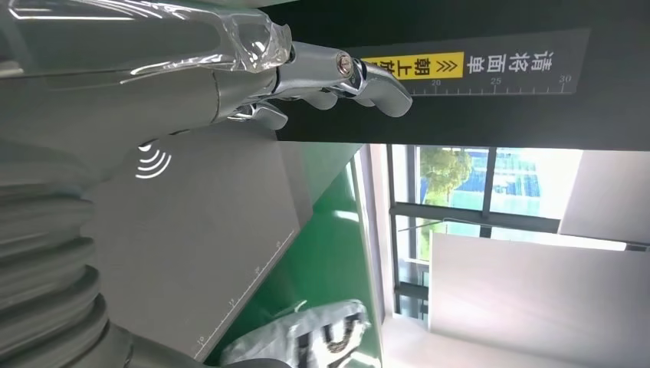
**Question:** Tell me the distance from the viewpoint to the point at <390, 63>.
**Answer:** 265 mm

